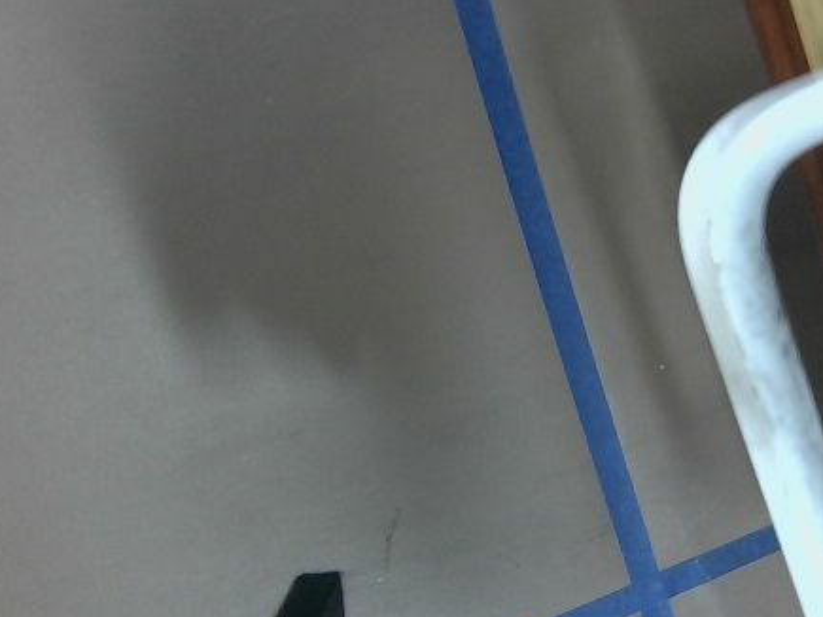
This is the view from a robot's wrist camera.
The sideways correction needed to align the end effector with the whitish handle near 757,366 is 1.7 centimeters right.
